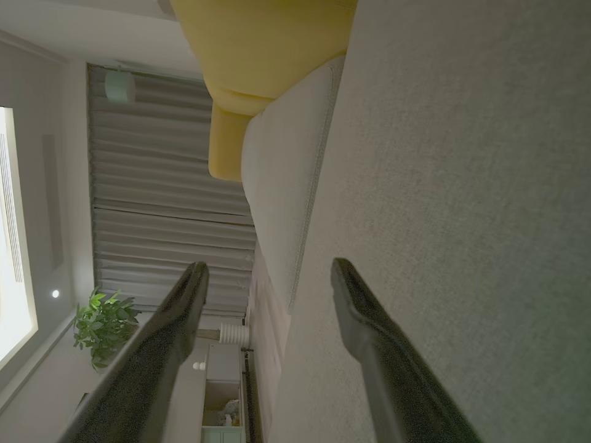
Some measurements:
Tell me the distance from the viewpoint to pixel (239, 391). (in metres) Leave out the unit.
2.634
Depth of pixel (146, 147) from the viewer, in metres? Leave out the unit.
3.372
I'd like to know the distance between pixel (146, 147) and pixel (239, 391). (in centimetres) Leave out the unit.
277.1
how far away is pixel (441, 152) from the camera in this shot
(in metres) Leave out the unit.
0.184
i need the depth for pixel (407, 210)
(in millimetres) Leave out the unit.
205
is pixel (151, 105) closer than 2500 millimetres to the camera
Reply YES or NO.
NO
